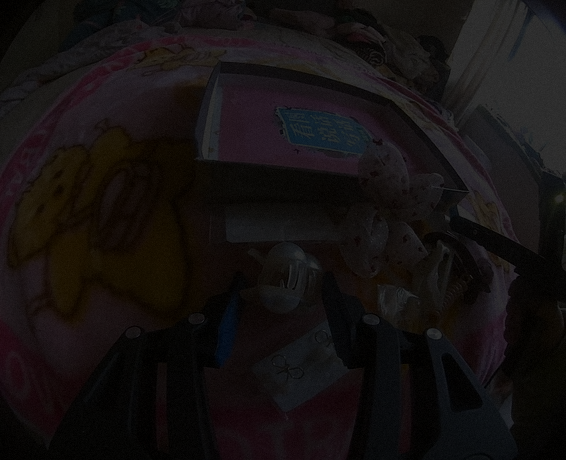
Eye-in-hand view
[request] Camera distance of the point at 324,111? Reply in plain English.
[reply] About 264 millimeters from the camera.
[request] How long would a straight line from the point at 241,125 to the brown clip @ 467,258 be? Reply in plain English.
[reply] I get 270 millimeters.
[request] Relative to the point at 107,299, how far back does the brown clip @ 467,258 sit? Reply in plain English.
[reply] Depth difference is 70 millimeters.
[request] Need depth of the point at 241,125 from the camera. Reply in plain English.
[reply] About 202 millimeters from the camera.
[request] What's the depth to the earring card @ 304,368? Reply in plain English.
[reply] 99 millimeters from the camera.
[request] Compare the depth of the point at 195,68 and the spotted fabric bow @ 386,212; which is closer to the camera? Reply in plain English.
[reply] Pretty sure it's the spotted fabric bow @ 386,212.
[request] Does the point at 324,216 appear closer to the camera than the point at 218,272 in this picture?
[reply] No.
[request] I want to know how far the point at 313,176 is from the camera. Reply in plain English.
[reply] 133 millimeters or so.
